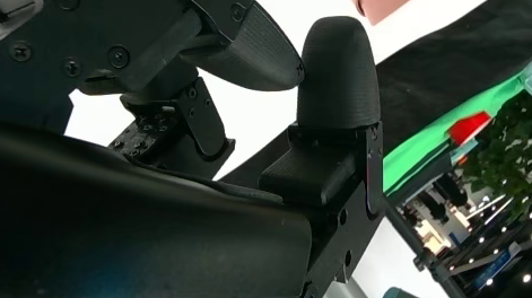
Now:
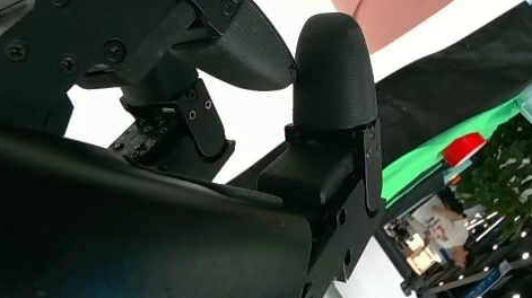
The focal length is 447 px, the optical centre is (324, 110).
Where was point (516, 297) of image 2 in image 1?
[527, 277]
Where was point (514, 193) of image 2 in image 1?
[521, 174]
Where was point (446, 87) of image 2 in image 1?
[449, 66]
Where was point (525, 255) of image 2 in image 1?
out of view
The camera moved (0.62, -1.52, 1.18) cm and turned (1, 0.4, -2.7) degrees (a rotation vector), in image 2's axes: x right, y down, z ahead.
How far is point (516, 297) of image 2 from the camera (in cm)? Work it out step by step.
Same point in image 1: (527, 277)
Lens distortion: small
Without the rotation = (527, 277) rotated by (-1, -0.4, 2.7) degrees = (516, 295)
Parallax in y = 295 - 297 = -2 px, too small to triangulate
Depth ≈ 494.7 cm
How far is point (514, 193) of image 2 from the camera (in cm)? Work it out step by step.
Same point in image 1: (521, 174)
Lens distortion: small
Without the rotation = (521, 174) rotated by (-1, -0.4, 2.7) degrees = (514, 191)
Parallax in y = 191 - 193 = -2 px, too small to triangulate
Depth ≈ 398.1 cm
